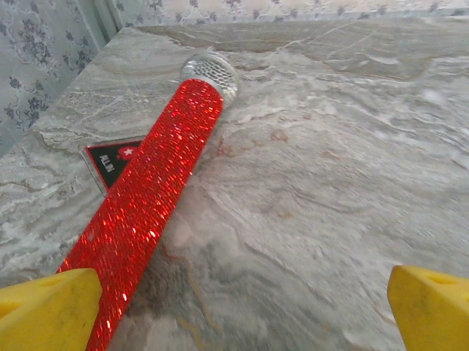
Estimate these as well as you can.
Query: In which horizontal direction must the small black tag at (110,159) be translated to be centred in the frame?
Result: Right.
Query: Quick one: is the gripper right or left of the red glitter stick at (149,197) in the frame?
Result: Right.
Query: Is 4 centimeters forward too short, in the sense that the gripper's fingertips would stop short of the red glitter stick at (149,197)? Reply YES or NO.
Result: YES.
